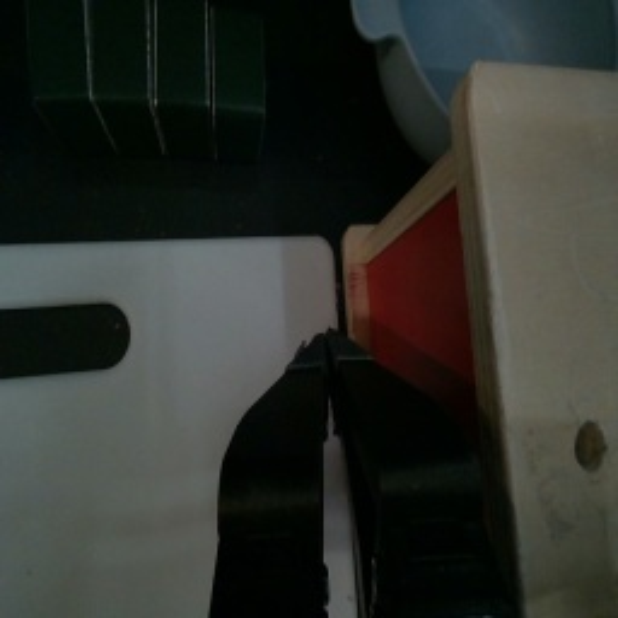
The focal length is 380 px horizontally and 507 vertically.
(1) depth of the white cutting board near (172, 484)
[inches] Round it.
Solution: I'd say 7 inches.
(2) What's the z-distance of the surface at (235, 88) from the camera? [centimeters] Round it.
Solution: 17 centimeters or so.
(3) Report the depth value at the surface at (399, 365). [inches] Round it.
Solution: Maybe 6 inches.
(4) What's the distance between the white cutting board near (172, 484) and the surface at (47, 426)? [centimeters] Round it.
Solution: roughly 6 centimeters
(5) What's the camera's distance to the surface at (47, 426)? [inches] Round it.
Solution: I'd estimate 6 inches.
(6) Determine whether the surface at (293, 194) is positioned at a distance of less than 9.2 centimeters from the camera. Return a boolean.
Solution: false
